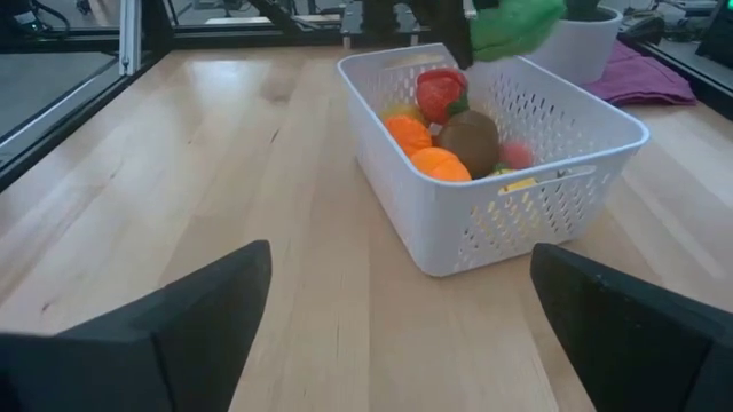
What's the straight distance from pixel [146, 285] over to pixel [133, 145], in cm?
About 20.2cm, straight-line.
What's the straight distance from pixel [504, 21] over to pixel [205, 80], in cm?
About 40.7cm, straight-line.
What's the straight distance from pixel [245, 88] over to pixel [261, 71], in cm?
About 5.5cm, straight-line.
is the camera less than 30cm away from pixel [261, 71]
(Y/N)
N
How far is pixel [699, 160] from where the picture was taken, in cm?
Approximately 33.8cm.
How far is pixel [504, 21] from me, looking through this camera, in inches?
Looks like 10.0in.
